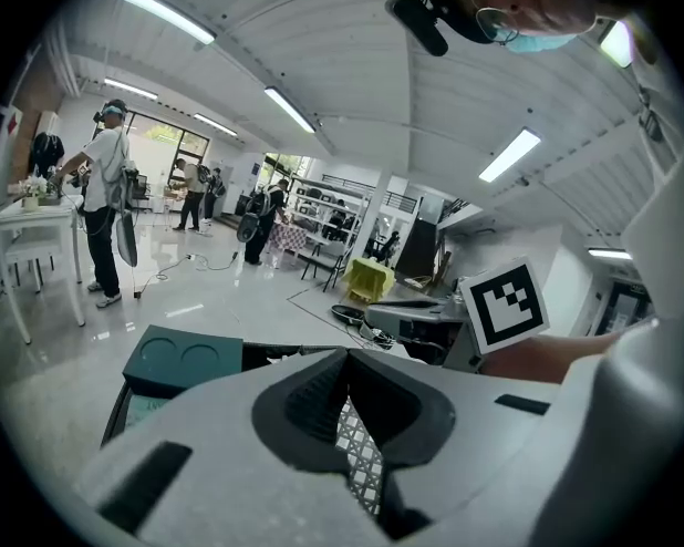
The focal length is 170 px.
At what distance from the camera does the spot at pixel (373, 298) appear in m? 2.29
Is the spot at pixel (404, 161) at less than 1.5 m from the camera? No.
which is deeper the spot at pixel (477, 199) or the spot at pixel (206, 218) spot at pixel (206, 218)
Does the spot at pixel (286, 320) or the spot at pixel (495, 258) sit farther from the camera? spot at pixel (495, 258)
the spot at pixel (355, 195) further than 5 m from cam No.
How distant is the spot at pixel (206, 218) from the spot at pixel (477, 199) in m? 7.03
